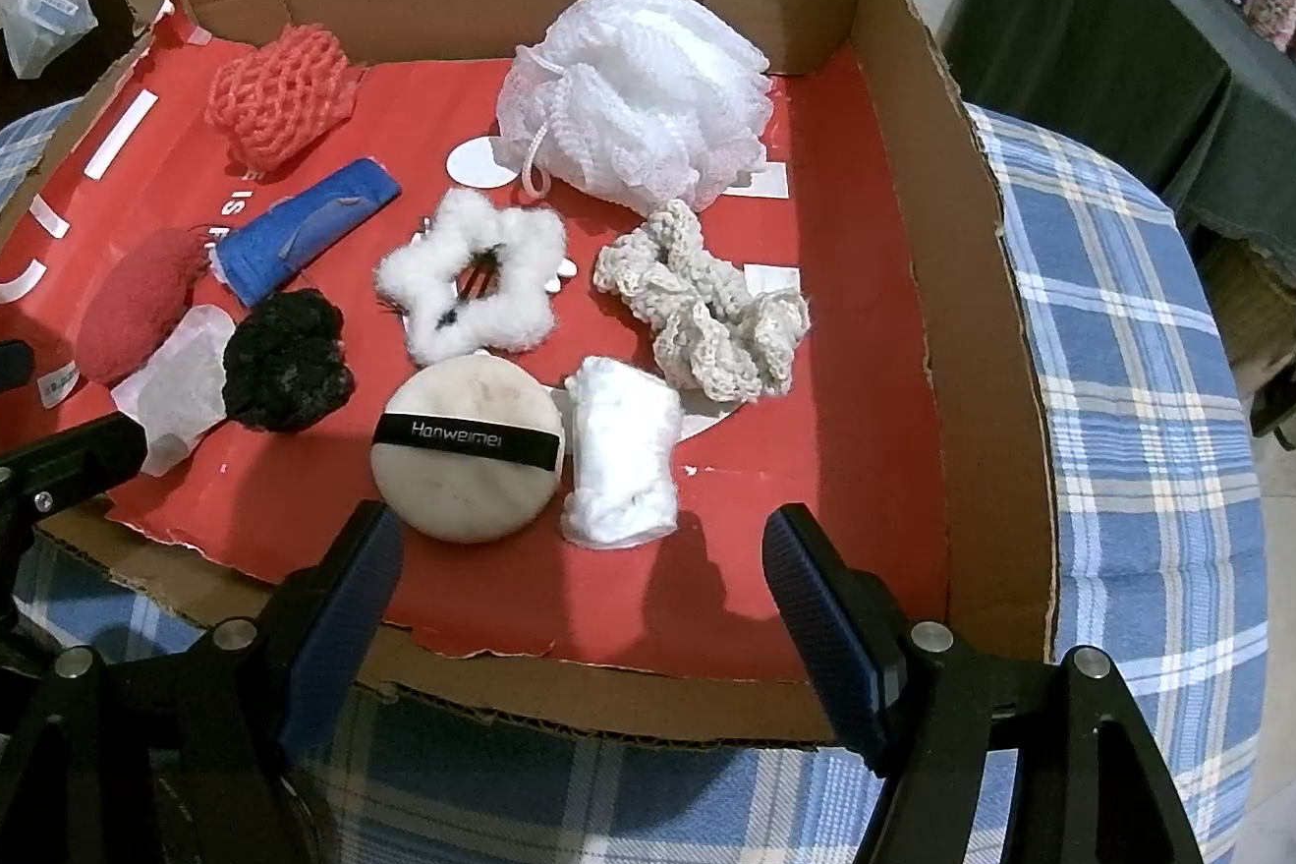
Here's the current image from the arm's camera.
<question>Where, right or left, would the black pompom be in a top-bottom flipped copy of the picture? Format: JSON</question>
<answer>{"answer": "left"}</answer>
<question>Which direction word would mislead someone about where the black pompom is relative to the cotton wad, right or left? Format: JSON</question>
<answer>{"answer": "right"}</answer>
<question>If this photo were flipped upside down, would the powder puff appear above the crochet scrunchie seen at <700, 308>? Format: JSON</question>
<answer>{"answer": "yes"}</answer>
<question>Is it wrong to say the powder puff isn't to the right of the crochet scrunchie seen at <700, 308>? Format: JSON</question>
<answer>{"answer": "no"}</answer>
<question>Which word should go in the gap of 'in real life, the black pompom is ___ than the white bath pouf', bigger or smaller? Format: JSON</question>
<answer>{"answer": "smaller"}</answer>
